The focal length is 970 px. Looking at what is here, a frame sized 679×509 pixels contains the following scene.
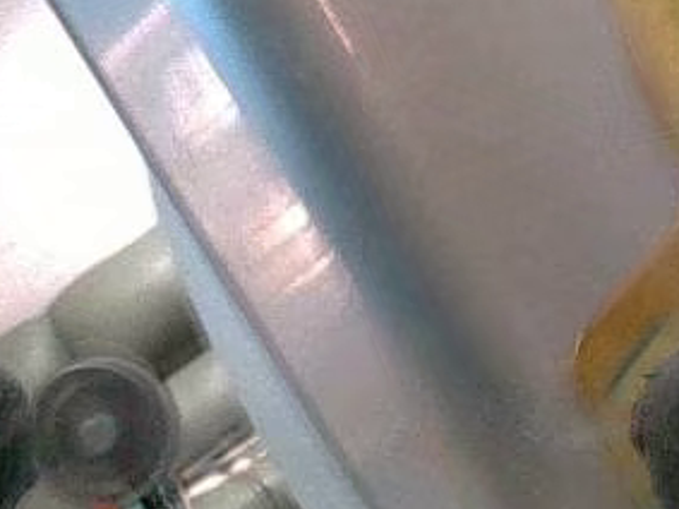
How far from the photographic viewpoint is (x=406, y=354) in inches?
5.41

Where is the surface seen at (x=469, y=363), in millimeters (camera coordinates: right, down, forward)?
(18, 16, 135)

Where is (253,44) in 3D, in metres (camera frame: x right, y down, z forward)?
(-0.013, -0.031, 0.145)

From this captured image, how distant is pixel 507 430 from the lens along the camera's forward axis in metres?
0.13

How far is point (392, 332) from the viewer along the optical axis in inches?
5.42

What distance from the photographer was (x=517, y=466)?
0.440 feet

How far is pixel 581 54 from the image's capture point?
0.14m

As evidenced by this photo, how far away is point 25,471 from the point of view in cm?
9.8

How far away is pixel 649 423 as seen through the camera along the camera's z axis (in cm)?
9.7

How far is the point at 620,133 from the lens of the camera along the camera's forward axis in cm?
14.6

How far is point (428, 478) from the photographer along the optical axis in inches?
5.55

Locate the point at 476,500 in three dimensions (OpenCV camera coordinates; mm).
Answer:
(20, 36, 138)
